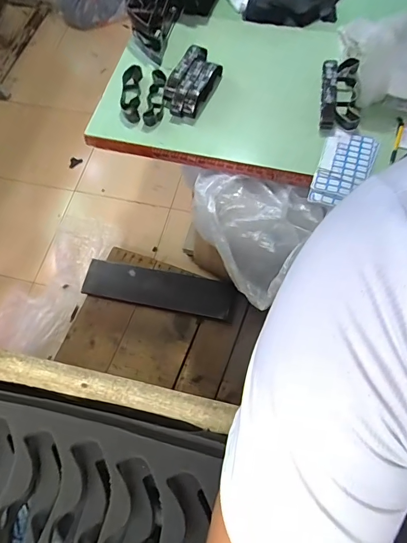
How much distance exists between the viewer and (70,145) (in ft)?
6.554

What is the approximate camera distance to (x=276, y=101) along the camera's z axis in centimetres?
127.7

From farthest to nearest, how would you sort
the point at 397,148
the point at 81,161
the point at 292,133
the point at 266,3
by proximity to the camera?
1. the point at 81,161
2. the point at 292,133
3. the point at 266,3
4. the point at 397,148

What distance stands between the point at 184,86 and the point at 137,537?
98.6 centimetres

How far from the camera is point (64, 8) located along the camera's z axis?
2.112 m

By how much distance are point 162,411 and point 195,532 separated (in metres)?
0.128

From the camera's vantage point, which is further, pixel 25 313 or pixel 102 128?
pixel 25 313

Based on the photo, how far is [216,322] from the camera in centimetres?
144.6

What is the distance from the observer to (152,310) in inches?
58.63

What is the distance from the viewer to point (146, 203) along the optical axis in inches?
72.58

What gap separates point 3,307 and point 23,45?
62.35 inches

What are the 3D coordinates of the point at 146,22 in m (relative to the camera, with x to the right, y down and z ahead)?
(-0.162, -0.701, 1.063)

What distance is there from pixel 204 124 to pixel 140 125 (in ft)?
0.764

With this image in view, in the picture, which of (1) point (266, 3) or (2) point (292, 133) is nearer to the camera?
(1) point (266, 3)

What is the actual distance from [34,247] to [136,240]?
1.656ft

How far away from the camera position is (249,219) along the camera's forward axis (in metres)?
0.984

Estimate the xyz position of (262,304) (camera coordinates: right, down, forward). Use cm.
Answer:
(15.8, 8.8, 100.3)

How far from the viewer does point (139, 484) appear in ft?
1.351

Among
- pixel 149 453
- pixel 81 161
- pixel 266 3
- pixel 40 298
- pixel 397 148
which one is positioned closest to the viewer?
pixel 149 453

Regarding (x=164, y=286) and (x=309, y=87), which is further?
(x=164, y=286)

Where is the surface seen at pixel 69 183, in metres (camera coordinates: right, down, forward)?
(-0.675, -0.442, 1.899)

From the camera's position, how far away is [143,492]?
40.8 cm

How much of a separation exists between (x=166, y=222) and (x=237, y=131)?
645mm
